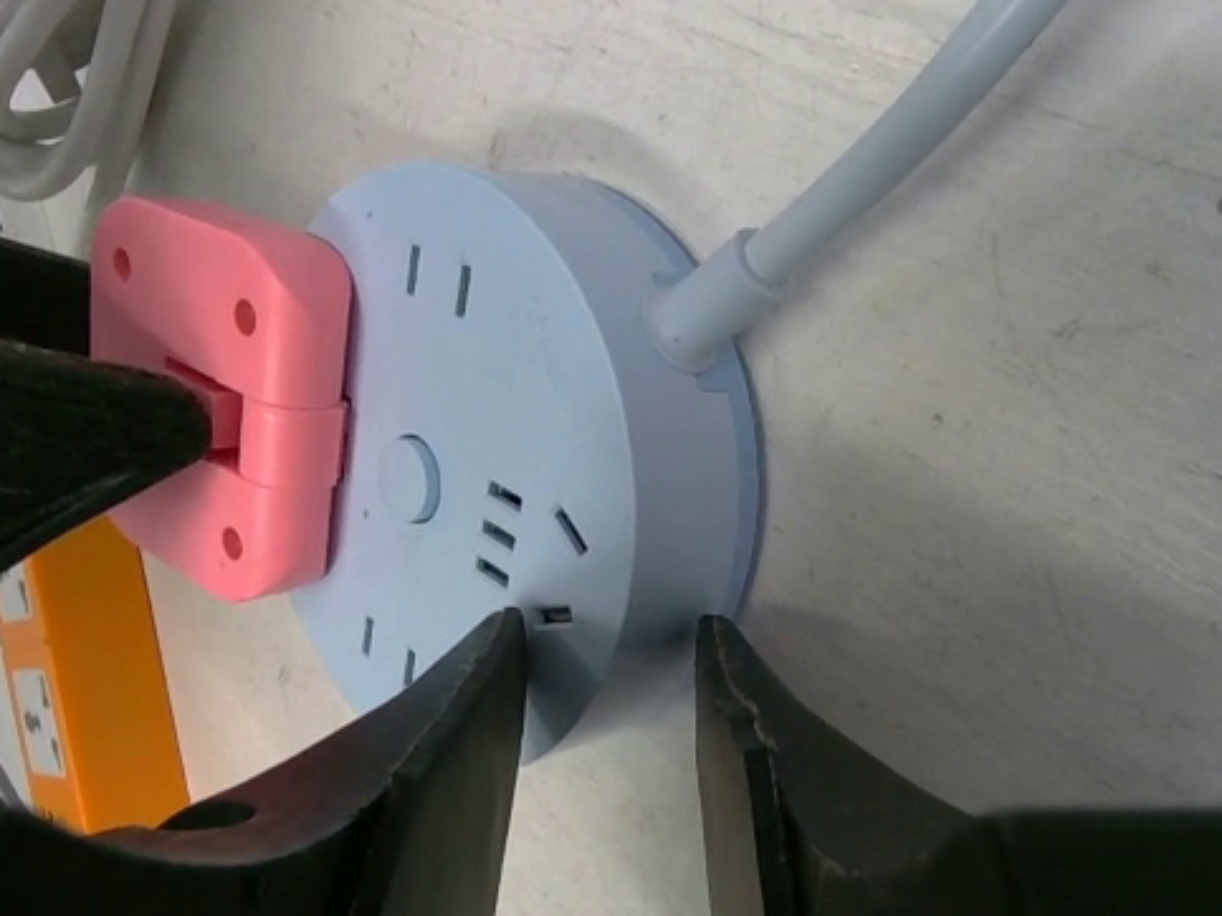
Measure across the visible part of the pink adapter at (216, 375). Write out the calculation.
Real span ≈ 6.6 cm
Edge pixels: (208, 590), (224, 208)
Span in the image = √((224 - 208)² + (590 - 208)²) = 382 px
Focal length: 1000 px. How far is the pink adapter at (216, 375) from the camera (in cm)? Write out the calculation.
Distance = focal length · real span / span in the image = 1000 · 6.6 / 382 = 17.3 cm
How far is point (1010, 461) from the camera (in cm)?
12.7
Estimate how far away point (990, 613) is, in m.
0.132
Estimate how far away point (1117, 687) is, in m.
0.123
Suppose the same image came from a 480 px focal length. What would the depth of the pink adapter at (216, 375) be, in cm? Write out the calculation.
Distance = focal length · real span / span in the image = 480 · 6.6 / 382 = 8.3 cm
